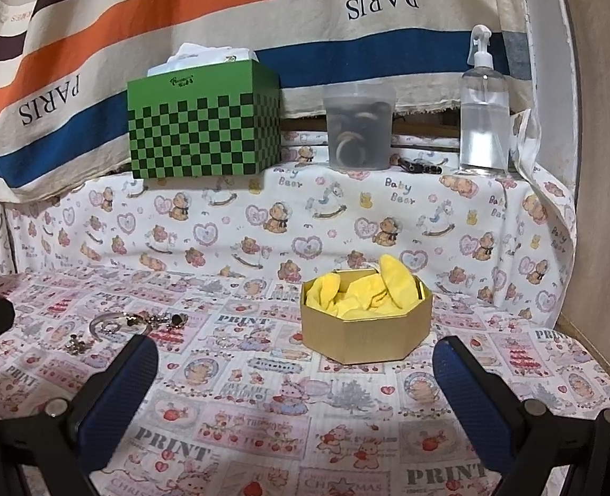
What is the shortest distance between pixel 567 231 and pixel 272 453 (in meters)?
0.428

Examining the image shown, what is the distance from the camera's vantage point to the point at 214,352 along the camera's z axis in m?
0.271

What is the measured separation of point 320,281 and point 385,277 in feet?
0.218

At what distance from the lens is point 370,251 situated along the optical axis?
0.392m

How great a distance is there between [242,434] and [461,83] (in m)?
0.461

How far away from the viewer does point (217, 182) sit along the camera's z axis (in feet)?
1.272

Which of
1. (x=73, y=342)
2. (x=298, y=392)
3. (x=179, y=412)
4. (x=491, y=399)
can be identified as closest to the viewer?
(x=491, y=399)

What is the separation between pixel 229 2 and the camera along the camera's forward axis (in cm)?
36.9

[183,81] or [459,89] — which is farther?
[459,89]

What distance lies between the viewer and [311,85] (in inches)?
16.79

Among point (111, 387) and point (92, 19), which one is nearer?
point (111, 387)

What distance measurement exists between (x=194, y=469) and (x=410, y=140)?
0.469 metres

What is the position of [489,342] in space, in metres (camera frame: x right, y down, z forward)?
(0.187, 0.095, 0.280)

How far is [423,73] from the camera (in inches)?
14.52

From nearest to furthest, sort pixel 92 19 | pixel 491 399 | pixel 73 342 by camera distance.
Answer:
1. pixel 491 399
2. pixel 73 342
3. pixel 92 19

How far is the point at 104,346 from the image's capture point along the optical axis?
10.23 inches

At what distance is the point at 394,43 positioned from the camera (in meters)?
0.361

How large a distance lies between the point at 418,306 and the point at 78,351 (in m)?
0.315

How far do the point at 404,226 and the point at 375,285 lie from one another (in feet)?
0.271

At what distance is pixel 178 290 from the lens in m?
0.382

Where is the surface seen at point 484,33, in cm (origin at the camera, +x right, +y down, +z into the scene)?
(23.4, -27.5, 30.3)

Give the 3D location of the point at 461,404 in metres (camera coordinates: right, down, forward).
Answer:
(0.046, 0.046, 0.080)

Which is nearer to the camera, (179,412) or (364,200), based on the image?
(179,412)
